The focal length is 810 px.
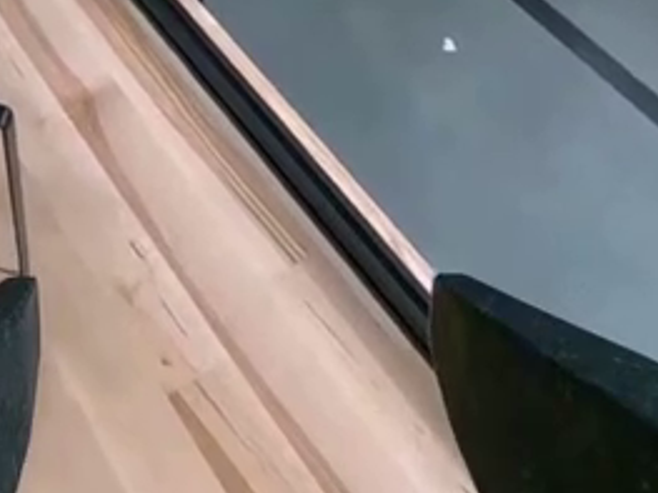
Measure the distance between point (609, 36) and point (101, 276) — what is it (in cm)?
176.0

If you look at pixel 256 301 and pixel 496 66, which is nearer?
pixel 256 301

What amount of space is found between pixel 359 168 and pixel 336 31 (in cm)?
37.5

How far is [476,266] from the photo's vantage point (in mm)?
1581

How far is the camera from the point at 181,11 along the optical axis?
586mm

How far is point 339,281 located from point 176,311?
0.335ft

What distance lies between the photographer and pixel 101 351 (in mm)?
454

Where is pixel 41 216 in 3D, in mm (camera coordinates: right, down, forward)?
(-179, -18, 486)

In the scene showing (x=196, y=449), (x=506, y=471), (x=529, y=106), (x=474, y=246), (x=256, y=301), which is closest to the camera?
(x=506, y=471)

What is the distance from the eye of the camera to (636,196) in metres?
1.748

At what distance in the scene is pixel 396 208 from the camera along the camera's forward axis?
5.268 ft

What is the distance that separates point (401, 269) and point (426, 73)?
4.451 feet

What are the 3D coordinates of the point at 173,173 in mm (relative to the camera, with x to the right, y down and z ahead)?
(-102, -47, 525)

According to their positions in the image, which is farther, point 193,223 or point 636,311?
point 636,311

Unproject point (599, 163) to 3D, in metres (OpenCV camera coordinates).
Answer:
(0.531, -0.172, 1.771)

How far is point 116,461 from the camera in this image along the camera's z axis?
1.401ft

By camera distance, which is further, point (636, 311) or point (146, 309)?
point (636, 311)

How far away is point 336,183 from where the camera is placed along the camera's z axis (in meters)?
0.531

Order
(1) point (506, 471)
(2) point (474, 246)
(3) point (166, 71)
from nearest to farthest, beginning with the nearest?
(1) point (506, 471) → (3) point (166, 71) → (2) point (474, 246)

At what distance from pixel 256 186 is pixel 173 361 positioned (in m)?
0.133

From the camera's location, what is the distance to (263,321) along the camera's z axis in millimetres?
488

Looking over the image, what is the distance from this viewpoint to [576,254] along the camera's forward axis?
1.643 metres

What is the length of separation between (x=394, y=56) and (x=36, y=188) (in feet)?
4.602
